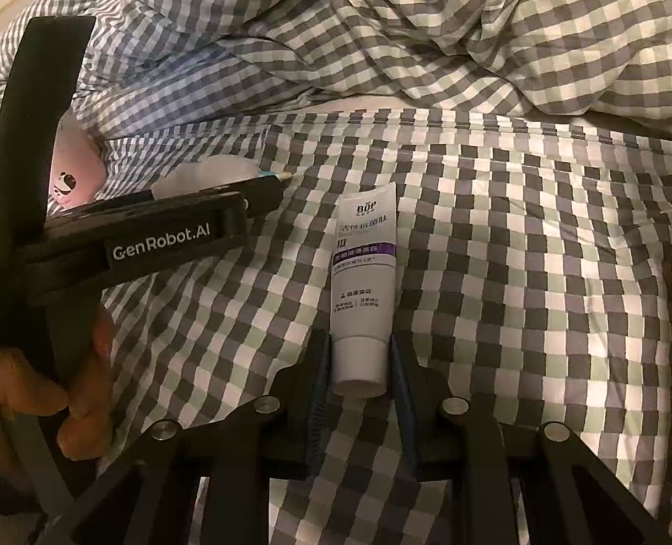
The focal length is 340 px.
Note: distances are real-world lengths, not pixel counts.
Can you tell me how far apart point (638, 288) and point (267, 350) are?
0.561 feet

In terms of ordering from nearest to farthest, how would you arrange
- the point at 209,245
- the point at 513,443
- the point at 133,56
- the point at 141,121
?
1. the point at 513,443
2. the point at 209,245
3. the point at 133,56
4. the point at 141,121

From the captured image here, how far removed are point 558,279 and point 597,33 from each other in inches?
5.40

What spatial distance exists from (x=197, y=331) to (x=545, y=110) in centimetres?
23.8

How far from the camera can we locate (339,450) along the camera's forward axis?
11.9cm

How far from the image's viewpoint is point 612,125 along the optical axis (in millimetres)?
143

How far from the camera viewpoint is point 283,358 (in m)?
0.146

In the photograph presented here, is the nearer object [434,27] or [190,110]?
[434,27]

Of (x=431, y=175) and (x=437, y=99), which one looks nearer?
(x=431, y=175)

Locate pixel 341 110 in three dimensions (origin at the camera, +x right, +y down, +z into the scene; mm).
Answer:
(3, -122, 238)

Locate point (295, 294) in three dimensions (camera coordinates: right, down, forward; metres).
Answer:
(-0.019, 0.011, 0.162)

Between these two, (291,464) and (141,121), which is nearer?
(291,464)

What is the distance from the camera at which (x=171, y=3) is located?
7.16 inches

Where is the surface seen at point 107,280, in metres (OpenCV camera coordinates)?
(-0.071, 0.004, 0.089)

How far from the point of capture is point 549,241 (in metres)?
0.136

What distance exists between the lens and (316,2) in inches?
7.74

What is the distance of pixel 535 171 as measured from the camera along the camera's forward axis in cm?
15.8

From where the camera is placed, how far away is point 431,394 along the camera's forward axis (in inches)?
3.28

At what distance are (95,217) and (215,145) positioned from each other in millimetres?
197

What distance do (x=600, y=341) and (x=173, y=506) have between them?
5.79 inches

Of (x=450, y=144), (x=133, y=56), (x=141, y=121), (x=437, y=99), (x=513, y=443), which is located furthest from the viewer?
(x=141, y=121)

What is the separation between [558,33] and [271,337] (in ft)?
0.725

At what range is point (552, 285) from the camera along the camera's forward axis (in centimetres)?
12.6
